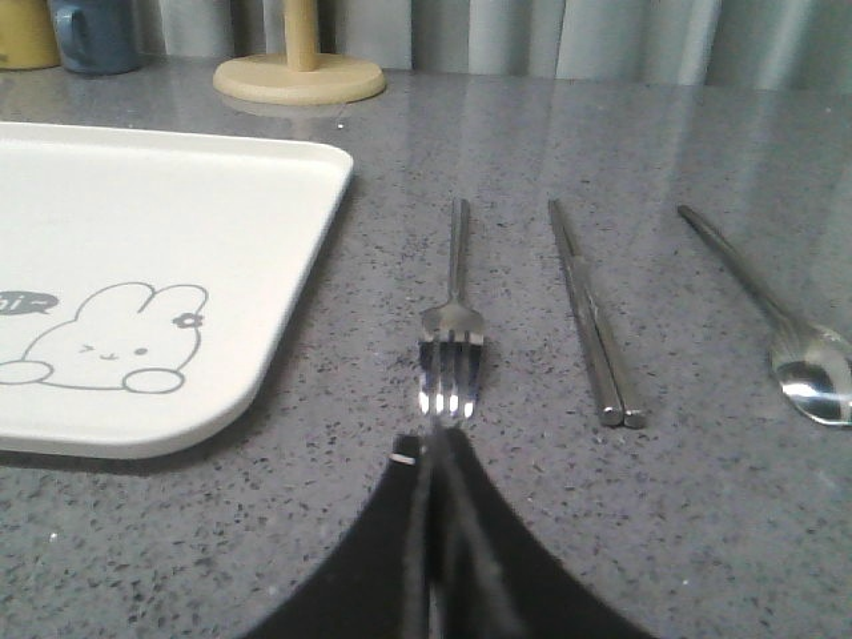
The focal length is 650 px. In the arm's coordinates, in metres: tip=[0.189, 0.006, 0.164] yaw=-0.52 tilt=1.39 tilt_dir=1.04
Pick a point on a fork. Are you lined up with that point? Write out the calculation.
Fork: at (455, 320)
Going straight down, the gripper lands: below the picture
Gap right in the picture: about 0.010 m
Gap up in the picture: about 0.135 m
Picture right, in the arm's axes = (cos(yaw), sin(yaw)) = (cos(-0.52), sin(-0.52)) = (0.868, -0.497)
Picture up, in the arm's axes = (-sin(yaw), cos(yaw)) = (0.497, 0.868)
Move = gap right * picture right + gap up * picture up = 0.010 * (0.868, -0.497) + 0.135 * (0.497, 0.868) = (0.076, 0.112) m
Goal = tip + move = (0.189, 0.006) + (0.076, 0.112) = (0.265, 0.118) m
Length of the move = sqrt(0.076^2 + 0.112^2) = 0.135 m
Lined up (within 0.02 m)? 0.135 >= 0.02, so no
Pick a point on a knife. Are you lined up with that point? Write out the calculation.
Knife: at (591, 320)
Going straight down, the gripper lands: below the picture
Gap right in the picture: about 0.067 m
Gap up in the picture: about 0.144 m
Picture right, in the arm's axes = (cos(yaw), sin(yaw)) = (cos(-0.52), sin(-0.52)) = (0.868, -0.497)
Picture up, in the arm's axes = (-sin(yaw), cos(yaw)) = (0.497, 0.868)
Move = gap right * picture right + gap up * picture up = 0.067 * (0.868, -0.497) + 0.144 * (0.497, 0.868) = (0.130, 0.092) m
Goal = tip + move = (0.189, 0.006) + (0.130, 0.092) = (0.319, 0.098) m
Length of the move = sqrt(0.130^2 + 0.092^2) = 0.159 m
Lined up (within 0.02 m)? 0.159 >= 0.02, so no
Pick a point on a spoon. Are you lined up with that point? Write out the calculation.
Spoon: at (778, 328)
Going straight down, the gripper lands: below the picture
Gap right in the picture: about 0.145 m
Gap up in the picture: about 0.147 m
Picture right, in the arm's axes = (cos(yaw), sin(yaw)) = (cos(-0.52), sin(-0.52)) = (0.868, -0.497)
Picture up, in the arm's axes = (-sin(yaw), cos(yaw)) = (0.497, 0.868)
Move = gap right * picture right + gap up * picture up = 0.145 * (0.868, -0.497) + 0.147 * (0.497, 0.868) = (0.199, 0.056) m
Goal = tip + move = (0.189, 0.006) + (0.199, 0.056) = (0.388, 0.062) m
Length of the move = sqrt(0.199^2 + 0.056^2) = 0.207 m
Lined up (within 0.02 m)? 0.207 >= 0.02, so no
